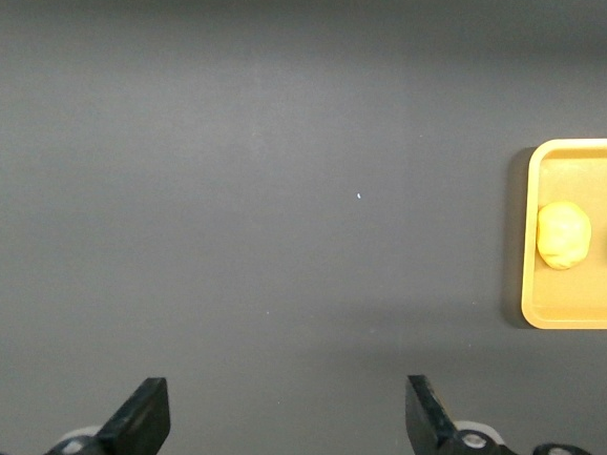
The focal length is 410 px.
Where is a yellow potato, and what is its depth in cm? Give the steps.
Location: (564, 224)
Endpoints: (563, 201), (563, 269)
Size in pixels = 269 − 201 = 68 px
Real size ≈ 9.2 cm
Depth = focal length × real size ÷ size in pixels = 410 × 9.2 ÷ 68 = 55.5 cm
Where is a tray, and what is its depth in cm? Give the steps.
Location: (597, 173)
Endpoints: (584, 140), (584, 328)
Size in pixels = 328 − 140 = 188 px
Real size ≈ 26.1 cm
Depth = focal length × real size ÷ size in pixels = 410 × 26.1 ÷ 188 = 56.9 cm
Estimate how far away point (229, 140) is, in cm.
58.5
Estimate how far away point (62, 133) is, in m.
0.593
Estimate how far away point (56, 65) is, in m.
0.581
